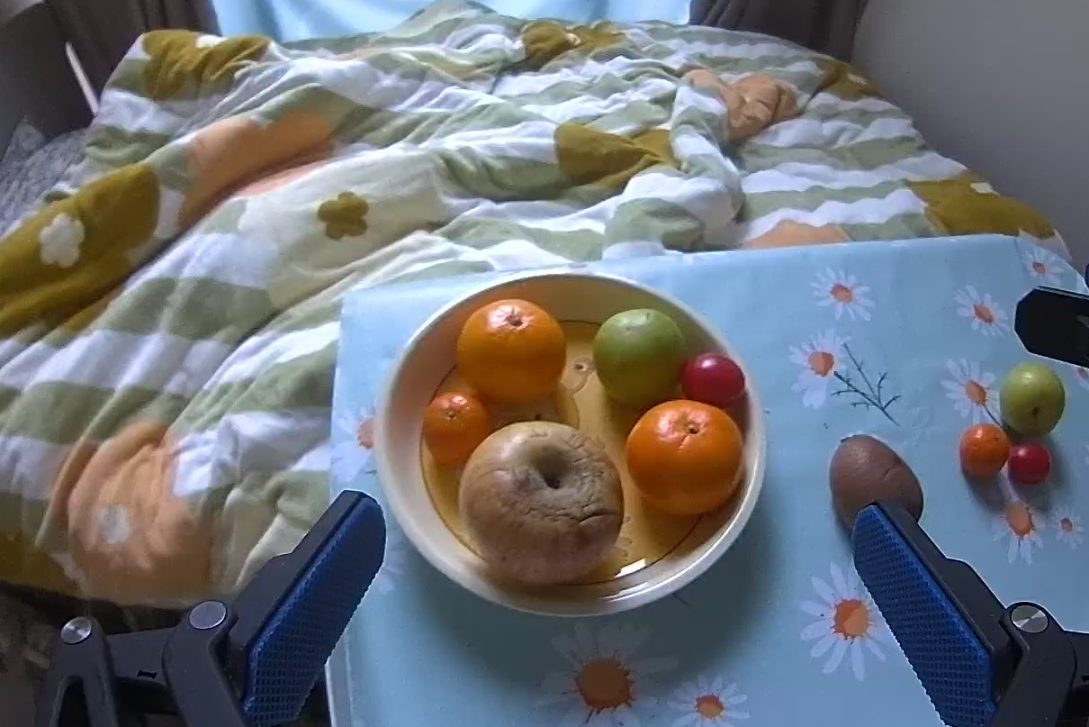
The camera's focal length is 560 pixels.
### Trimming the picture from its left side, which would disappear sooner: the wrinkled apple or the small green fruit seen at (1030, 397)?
the wrinkled apple

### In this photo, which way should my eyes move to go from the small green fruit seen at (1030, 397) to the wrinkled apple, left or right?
left

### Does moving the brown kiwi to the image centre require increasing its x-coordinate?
no

